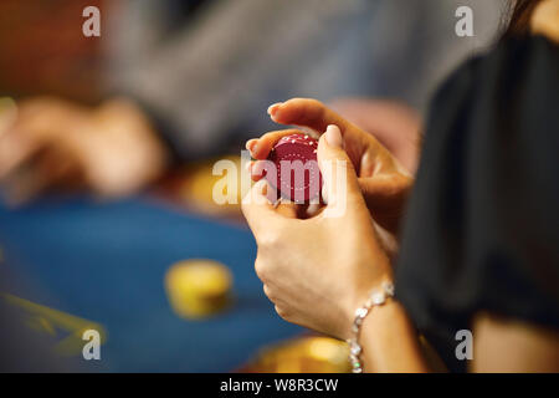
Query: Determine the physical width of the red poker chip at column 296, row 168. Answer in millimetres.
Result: About 36 millimetres
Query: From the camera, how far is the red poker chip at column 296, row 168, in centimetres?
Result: About 40.3 centimetres
